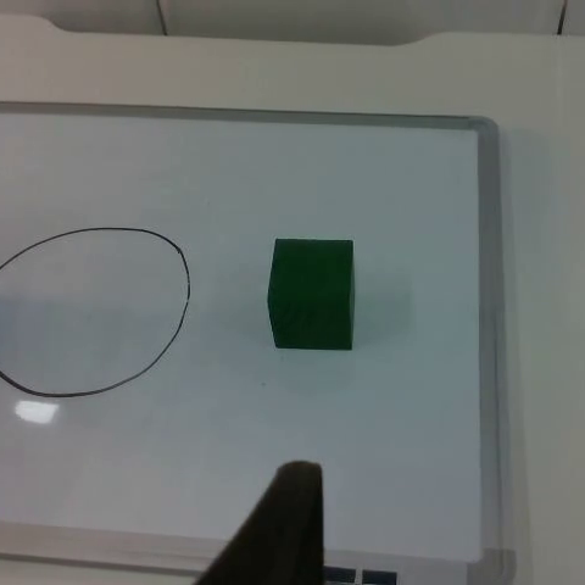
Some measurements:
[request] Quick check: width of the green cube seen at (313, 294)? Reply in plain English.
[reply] About 50 millimeters.
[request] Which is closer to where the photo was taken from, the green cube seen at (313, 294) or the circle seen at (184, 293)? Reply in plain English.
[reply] The green cube is nearer the lens.
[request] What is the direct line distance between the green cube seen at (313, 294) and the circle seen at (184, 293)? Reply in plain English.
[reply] It comes to 118 millimeters.
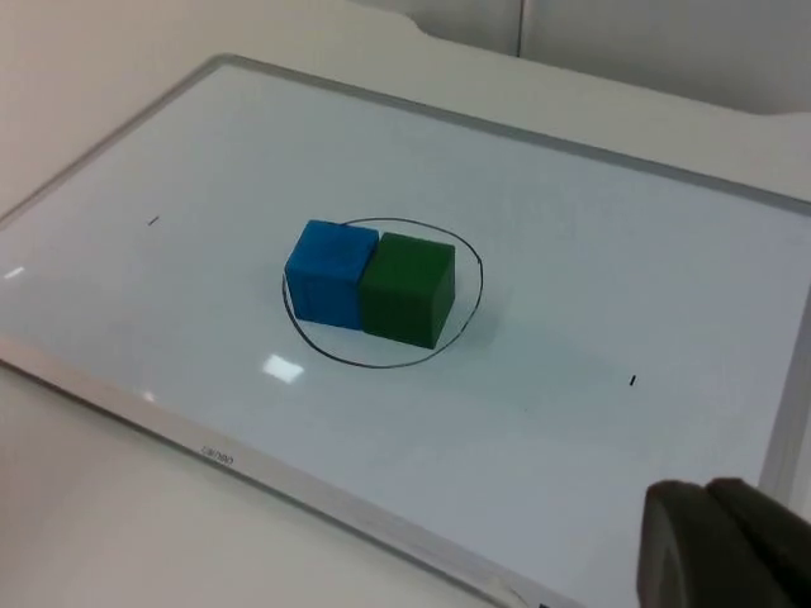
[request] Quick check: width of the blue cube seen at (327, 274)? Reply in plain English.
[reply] About 49 millimeters.
